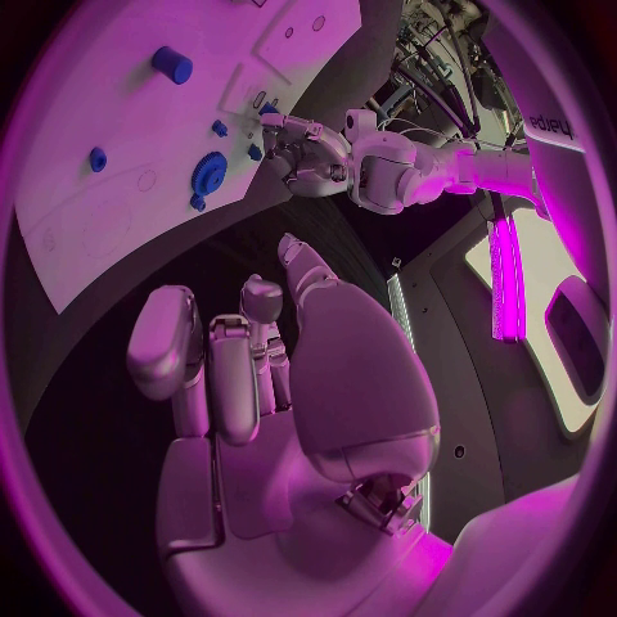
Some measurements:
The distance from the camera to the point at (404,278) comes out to 2.51 m.
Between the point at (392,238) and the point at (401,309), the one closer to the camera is the point at (401,309).
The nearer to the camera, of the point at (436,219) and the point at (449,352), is the point at (449,352).
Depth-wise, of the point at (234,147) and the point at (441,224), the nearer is the point at (234,147).
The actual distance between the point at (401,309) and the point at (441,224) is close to 1.48 m.
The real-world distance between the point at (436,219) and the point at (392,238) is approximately 0.84 m.
